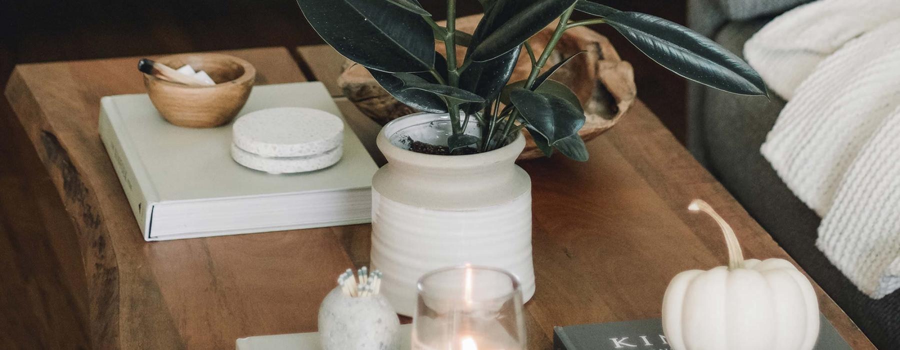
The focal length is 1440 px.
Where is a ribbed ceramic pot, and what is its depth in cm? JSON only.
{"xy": [447, 209], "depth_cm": 121.4}
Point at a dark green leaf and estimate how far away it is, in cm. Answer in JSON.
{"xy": [687, 53], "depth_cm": 116.4}
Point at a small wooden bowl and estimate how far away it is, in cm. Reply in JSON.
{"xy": [202, 96], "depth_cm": 151.5}
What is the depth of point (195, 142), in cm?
151.8
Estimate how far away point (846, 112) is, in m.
1.696
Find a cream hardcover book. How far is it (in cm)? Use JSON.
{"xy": [220, 184], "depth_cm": 141.7}
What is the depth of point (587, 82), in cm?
160.8
